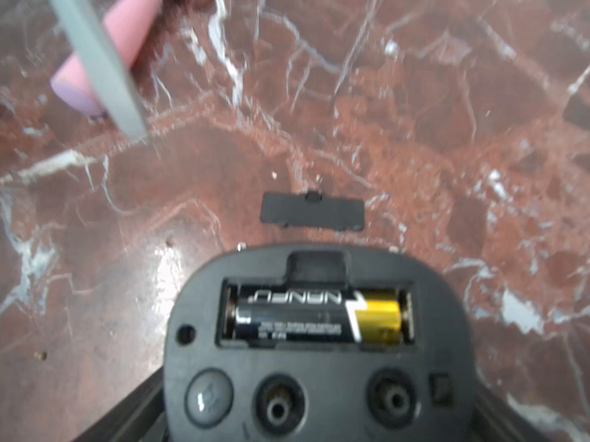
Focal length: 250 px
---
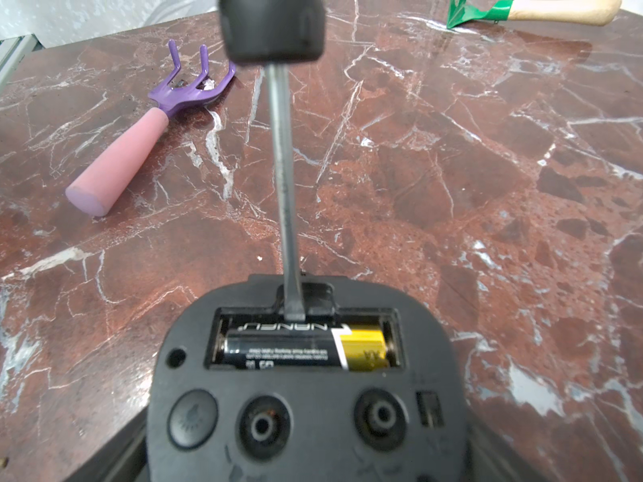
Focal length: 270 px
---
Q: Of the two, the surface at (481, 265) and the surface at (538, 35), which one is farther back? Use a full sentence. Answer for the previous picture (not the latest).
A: Of the pair the surface at (481, 265) and the surface at (538, 35), the one farther out is the surface at (538, 35).
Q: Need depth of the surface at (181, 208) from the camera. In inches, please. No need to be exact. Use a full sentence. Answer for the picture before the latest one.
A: The surface at (181, 208) appears at a camera distance of 6 inches.
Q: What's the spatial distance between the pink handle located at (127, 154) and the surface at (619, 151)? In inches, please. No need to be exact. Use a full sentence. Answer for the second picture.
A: The estimated distance from the surface at (619, 151) to the pink handle located at (127, 154) is 14 inches.
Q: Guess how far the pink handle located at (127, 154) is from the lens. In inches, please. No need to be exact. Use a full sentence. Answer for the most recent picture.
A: From the lens, the pink handle located at (127, 154) is about 8 inches away.
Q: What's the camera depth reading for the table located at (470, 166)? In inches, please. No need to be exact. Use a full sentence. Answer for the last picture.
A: From the lens, the table located at (470, 166) is about 8 inches away.
